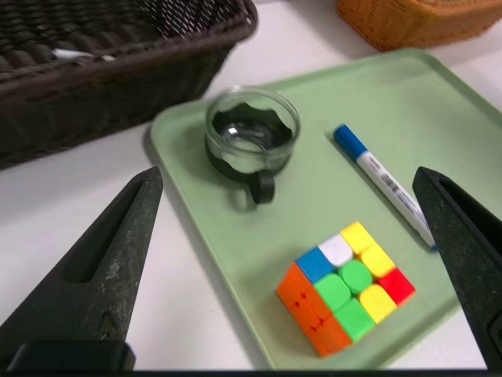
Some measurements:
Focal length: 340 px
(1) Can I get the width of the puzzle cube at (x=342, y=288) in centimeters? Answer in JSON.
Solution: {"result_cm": 5.4}
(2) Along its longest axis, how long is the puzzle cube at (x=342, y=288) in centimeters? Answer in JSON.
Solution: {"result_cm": 7.6}
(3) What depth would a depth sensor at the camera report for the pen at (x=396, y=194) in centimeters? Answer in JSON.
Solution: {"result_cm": 29.4}
